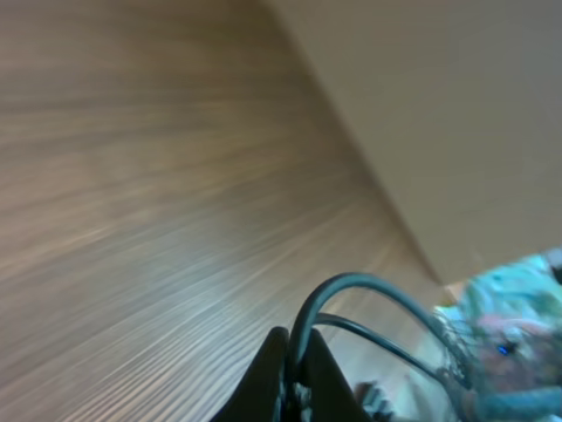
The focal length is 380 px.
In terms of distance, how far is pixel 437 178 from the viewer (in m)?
0.791

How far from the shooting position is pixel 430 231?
2.735 ft

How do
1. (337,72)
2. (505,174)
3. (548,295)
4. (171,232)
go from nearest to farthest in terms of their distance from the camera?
(171,232) < (505,174) < (337,72) < (548,295)

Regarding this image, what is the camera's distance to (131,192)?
17.27 inches

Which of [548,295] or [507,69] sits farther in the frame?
[548,295]

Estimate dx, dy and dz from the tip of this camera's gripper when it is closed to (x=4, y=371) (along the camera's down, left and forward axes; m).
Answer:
(0.090, 0.218, 0.206)

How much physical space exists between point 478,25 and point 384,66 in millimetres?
185

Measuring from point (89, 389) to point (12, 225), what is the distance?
16.0 cm

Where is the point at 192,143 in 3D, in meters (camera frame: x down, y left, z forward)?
(-0.093, 0.122, 0.533)

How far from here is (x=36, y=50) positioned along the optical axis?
0.437m

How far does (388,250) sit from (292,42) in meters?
0.512

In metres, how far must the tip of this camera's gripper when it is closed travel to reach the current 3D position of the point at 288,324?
0.426

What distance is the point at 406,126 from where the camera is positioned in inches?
31.23

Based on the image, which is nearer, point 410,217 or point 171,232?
point 171,232

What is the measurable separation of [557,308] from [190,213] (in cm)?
242.4

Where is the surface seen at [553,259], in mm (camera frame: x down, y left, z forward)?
(155, -870, 1162)

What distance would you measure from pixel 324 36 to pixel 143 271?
0.668 m

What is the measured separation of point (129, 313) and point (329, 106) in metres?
0.638

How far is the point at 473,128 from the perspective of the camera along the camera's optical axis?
0.722m

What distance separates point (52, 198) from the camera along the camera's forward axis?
379 mm

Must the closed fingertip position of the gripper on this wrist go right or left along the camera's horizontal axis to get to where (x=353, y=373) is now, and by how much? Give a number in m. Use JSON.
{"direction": "right", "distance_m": 0.102}

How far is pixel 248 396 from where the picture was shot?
61 mm

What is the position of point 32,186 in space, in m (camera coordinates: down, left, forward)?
(-0.023, 0.238, 0.372)

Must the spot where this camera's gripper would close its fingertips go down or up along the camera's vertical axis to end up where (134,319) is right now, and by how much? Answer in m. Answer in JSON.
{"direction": "down", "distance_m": 0.073}

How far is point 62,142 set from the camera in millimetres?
410

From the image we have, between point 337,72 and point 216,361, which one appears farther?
point 337,72

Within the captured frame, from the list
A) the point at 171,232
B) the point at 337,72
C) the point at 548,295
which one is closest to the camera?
the point at 171,232
